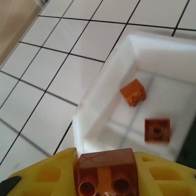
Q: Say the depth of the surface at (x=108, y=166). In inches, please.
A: 2.8 inches
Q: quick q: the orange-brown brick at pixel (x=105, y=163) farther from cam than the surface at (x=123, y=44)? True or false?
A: false
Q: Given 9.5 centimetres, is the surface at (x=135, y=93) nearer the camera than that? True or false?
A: false
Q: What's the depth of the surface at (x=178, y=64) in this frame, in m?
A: 0.210 metres
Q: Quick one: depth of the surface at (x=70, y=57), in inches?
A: 14.2 inches
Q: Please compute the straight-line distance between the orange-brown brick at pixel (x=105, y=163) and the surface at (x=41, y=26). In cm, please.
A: 47.8 centimetres
